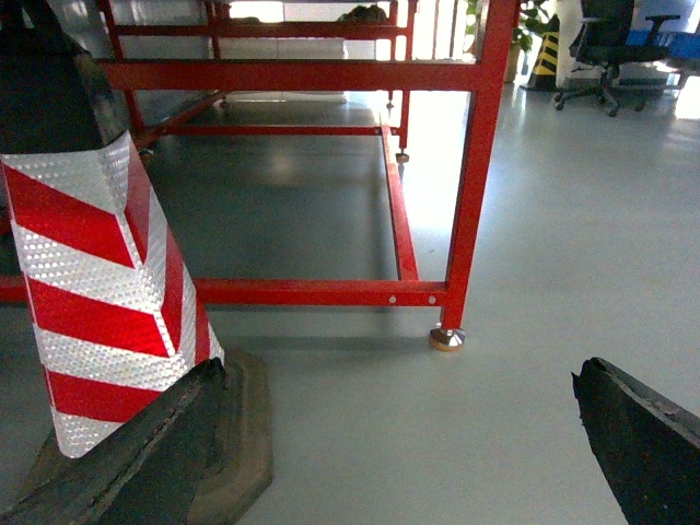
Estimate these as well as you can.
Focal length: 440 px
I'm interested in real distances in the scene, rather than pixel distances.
**How far is it from the point at (72, 152) over to the point at (43, 241)?**
10.9 centimeters.

**How much is the distance from the point at (396, 343) to the point at (68, 288)?**
64.5 centimeters.

**Now find how far the point at (229, 445) is from the point at (386, 369).**
34.5 centimeters.

**Depth of the point at (72, 152) from the viewer?**
46.0 centimeters.

**Estimate depth: the point at (68, 288).**
51.5 centimeters.

**Judging by depth only, is the point at (386, 369) nearer to the viewer than the point at (229, 445)? (Y/N)**
N.

